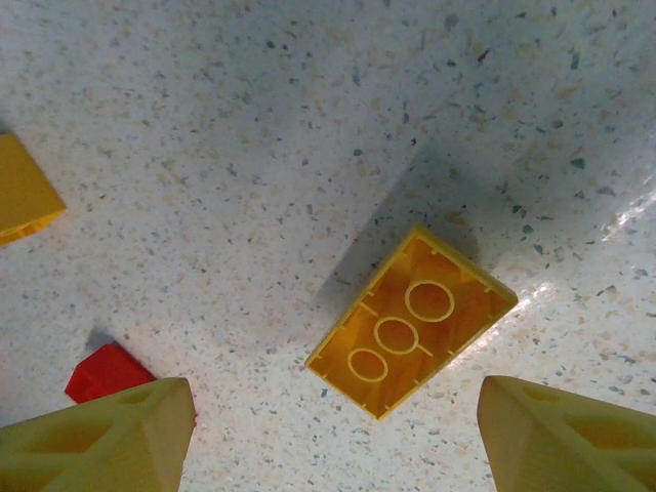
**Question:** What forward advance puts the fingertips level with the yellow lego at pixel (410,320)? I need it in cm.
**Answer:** roughly 2.6 cm

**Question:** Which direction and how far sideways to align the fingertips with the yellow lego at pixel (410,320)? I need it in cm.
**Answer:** right: 2.2 cm

